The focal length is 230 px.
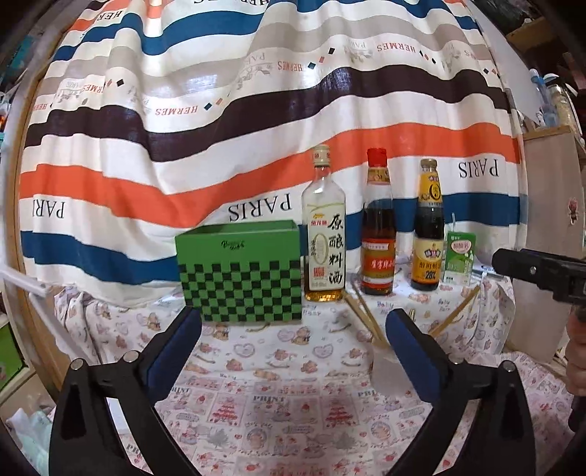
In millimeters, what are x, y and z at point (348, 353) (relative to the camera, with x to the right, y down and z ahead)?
(99, 191, 354)

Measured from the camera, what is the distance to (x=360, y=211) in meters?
0.372

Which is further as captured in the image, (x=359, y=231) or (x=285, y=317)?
(x=359, y=231)

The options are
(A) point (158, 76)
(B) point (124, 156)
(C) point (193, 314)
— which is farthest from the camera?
(A) point (158, 76)

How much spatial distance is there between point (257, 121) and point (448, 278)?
471 mm

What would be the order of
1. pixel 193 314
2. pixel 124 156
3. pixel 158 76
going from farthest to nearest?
pixel 158 76 > pixel 124 156 > pixel 193 314

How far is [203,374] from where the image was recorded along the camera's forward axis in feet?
1.135

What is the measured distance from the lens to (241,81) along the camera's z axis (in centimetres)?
27.9

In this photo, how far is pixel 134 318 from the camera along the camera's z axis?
325mm

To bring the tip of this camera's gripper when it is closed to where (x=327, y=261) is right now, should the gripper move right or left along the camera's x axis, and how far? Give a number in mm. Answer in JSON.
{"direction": "right", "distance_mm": 57}

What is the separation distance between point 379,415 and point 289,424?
5.40 inches

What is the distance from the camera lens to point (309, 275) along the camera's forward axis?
359mm

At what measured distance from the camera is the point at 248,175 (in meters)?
0.365

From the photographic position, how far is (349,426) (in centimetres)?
23.7

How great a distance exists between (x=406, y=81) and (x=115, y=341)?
2.561ft

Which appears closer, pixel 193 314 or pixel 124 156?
pixel 193 314

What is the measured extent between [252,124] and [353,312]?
1.114ft

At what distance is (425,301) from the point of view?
0.343 m

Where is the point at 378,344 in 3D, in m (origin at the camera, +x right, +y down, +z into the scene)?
(0.126, 0.146, 0.288)

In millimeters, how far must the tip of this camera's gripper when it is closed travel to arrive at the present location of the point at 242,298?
189

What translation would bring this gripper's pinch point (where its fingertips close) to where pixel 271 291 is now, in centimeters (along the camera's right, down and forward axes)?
(-2.7, 2.9, 17.1)

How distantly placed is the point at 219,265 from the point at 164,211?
15.1 centimetres

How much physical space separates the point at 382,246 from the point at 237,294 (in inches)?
9.46

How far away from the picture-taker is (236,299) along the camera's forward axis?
0.302 metres

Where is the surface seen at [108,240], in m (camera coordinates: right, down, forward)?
(-0.327, -0.008, 0.304)

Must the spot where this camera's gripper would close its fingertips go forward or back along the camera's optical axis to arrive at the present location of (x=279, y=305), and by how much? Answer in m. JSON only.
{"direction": "forward", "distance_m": 0.176}
